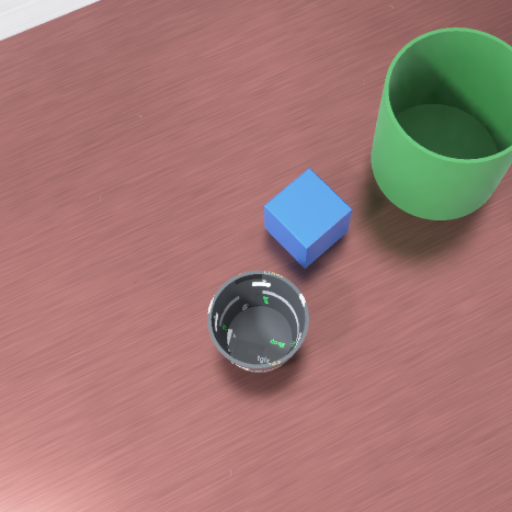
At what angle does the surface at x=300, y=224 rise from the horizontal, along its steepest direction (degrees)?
0

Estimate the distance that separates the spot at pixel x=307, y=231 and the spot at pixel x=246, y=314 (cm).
7

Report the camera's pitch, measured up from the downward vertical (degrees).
20

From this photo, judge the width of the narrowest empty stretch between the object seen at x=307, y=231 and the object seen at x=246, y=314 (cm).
3

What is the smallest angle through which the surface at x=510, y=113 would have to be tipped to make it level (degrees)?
89

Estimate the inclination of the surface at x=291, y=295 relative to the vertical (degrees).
9

